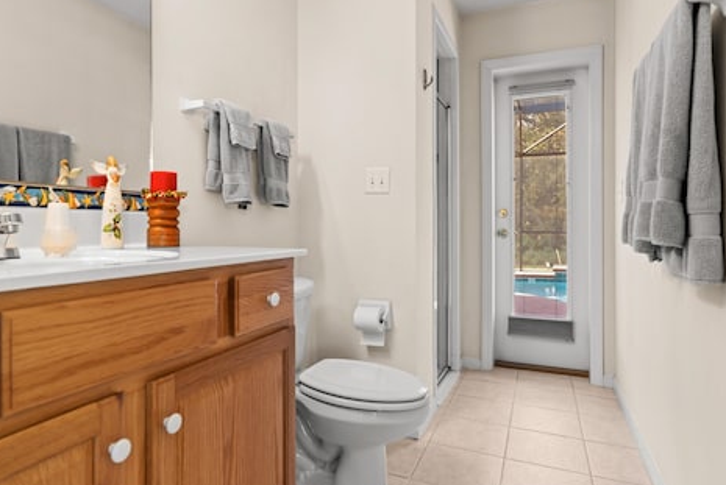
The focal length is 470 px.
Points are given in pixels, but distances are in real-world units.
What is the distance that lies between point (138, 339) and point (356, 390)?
92 cm

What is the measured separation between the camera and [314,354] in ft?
7.31

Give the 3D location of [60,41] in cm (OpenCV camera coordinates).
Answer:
(-79, -52, 119)

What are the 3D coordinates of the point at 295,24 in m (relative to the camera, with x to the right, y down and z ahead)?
(-0.33, -1.05, 2.26)

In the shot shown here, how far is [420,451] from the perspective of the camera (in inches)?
80.5

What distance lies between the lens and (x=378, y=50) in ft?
6.97

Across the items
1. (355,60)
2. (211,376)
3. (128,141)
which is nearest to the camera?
(211,376)

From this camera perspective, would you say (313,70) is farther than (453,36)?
No

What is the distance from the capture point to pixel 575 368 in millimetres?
3087

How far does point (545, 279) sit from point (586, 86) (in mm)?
1233

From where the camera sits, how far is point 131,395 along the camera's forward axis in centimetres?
80

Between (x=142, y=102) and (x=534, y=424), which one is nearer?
(x=142, y=102)

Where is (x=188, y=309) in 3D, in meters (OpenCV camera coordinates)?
(-0.35, 0.13, 0.92)

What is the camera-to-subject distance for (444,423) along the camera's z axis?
233 centimetres

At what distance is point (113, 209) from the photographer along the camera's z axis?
1.16 meters

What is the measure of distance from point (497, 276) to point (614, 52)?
1505 millimetres

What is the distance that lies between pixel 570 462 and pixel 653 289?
0.78 metres

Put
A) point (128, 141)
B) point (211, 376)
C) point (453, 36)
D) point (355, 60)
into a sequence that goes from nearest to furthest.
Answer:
point (211, 376), point (128, 141), point (355, 60), point (453, 36)

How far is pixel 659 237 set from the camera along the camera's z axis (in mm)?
1160

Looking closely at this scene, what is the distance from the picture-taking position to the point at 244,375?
1.09 meters

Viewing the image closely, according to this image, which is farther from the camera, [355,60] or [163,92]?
[355,60]

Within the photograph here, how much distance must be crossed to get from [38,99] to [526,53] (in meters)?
2.76

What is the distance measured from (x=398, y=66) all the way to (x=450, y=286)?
1468mm
